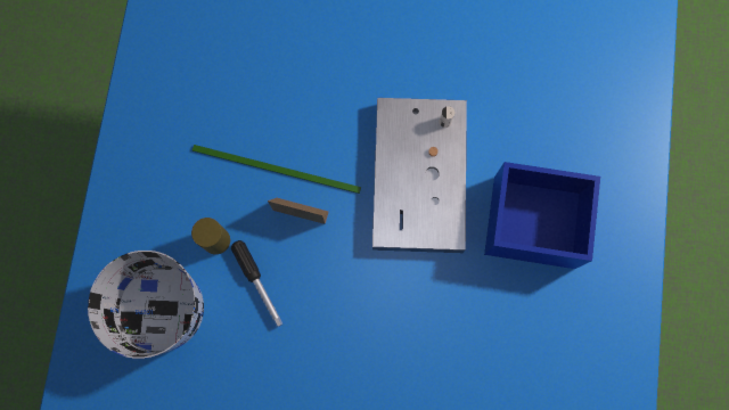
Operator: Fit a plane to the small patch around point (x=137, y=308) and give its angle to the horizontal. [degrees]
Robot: 0
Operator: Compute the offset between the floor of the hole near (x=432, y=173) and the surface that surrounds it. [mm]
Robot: 8
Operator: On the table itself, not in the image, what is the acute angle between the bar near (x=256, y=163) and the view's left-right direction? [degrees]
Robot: 15
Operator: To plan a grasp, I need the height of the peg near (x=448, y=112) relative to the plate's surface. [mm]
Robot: 38
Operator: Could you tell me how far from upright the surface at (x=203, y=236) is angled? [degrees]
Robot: 90
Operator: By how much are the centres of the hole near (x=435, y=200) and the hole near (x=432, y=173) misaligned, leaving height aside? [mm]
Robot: 37
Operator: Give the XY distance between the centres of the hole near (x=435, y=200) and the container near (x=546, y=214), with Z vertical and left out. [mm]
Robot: 136
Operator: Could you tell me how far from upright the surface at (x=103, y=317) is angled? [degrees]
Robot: 6
